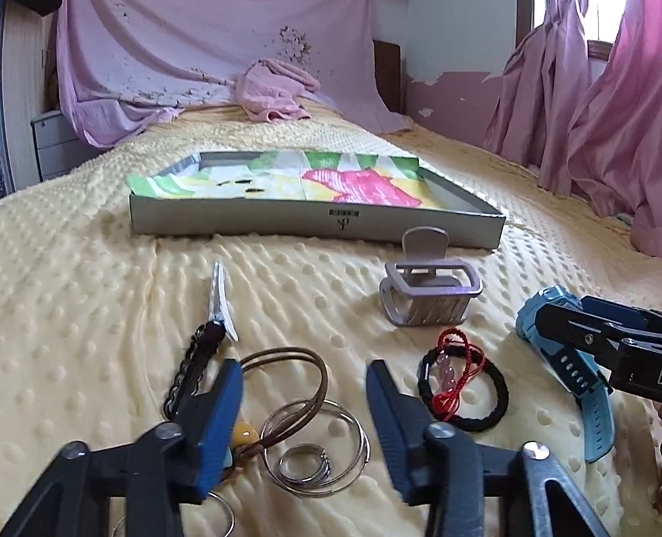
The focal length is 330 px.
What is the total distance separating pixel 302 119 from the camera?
1.069m

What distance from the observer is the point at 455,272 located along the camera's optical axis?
0.243 meters

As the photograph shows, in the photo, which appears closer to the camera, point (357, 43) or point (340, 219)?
point (340, 219)

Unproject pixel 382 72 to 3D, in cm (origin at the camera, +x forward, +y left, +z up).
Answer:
(166.7, -31.9, 114.2)

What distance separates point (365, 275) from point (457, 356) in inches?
3.39

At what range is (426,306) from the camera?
189mm

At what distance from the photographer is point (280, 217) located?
25.5 centimetres

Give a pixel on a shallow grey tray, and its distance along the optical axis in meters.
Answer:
(320,225), 0.262 meters

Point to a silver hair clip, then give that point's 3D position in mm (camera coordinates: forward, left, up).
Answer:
[218,297], at (177, 63, -16)

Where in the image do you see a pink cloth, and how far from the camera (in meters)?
(277, 88), 1.168 meters

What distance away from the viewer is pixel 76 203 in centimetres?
28.1

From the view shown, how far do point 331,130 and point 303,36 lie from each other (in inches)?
37.93

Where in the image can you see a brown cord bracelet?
[293, 367]

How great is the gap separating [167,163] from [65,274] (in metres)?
0.324

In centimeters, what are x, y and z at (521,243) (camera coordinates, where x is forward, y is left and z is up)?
(33.8, -22.1, 3.1)

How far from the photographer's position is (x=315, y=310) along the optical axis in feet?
0.628

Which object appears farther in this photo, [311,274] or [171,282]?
[311,274]

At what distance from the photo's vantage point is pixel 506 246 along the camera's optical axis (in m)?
0.322

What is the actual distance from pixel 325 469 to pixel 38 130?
1595 millimetres

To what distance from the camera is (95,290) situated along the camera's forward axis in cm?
17.1

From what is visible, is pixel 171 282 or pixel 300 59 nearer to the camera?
pixel 171 282
